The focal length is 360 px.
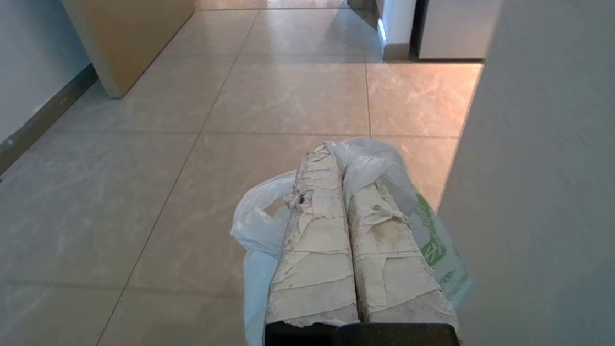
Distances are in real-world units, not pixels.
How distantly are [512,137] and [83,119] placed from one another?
1.519 metres

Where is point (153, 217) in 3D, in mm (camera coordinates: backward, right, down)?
(-1016, -442, 127)

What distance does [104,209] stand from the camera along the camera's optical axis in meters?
1.044

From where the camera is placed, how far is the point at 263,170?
114.0cm

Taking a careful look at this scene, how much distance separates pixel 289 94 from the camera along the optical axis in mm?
1462

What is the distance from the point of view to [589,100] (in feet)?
0.734

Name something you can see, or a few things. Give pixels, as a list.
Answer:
- trash bag (260,221)

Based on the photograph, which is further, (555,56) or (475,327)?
(475,327)

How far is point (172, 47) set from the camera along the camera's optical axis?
1.839m

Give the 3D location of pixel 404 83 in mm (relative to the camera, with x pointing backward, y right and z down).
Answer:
(-1481, 401, -370)

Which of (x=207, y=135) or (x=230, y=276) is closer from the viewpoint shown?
(x=230, y=276)

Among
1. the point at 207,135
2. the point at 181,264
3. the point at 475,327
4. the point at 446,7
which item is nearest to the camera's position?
the point at 475,327

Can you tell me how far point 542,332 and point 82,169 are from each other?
4.286 ft

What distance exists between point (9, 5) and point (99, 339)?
1163 mm

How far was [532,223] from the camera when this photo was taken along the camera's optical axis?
11.41 inches

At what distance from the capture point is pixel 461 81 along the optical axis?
147.7 cm

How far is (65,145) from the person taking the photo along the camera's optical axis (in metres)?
1.277

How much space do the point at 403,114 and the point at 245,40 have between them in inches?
38.93
